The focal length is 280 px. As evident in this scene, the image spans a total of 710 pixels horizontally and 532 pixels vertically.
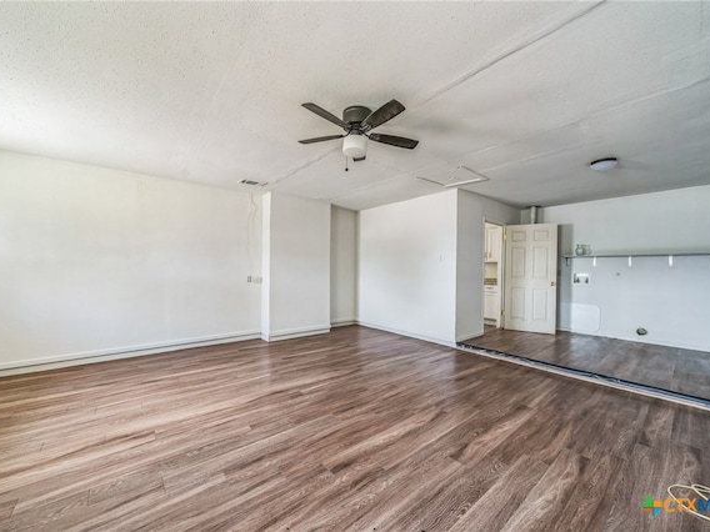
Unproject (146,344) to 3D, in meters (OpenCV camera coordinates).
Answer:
(-3.05, 1.14, 4.01)

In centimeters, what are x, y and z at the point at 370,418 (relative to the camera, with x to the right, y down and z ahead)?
(13, 132, 243)

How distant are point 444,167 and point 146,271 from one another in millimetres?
4457

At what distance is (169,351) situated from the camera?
4189 millimetres

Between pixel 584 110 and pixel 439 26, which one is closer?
pixel 439 26

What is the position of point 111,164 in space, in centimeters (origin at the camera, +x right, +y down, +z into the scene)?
(-322, -134, 361)

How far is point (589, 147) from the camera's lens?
3.10 meters

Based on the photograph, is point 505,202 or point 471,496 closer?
point 471,496

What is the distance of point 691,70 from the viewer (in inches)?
75.8

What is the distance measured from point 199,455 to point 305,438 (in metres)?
0.73

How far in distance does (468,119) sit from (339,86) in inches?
47.9

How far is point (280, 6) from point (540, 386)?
404 centimetres

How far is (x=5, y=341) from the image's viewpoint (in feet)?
10.4

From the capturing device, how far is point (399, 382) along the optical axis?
323 centimetres

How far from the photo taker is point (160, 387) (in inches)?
116

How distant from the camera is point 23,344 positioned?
3.25m

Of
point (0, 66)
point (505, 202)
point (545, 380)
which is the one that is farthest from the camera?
point (505, 202)

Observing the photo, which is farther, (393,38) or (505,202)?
(505,202)

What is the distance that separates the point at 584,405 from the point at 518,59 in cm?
305

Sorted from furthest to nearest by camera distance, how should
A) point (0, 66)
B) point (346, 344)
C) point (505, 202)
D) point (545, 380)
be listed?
point (505, 202) > point (346, 344) > point (545, 380) > point (0, 66)

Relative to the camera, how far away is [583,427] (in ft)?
7.80

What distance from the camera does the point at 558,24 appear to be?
1.56 meters

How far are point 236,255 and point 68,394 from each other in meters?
2.68
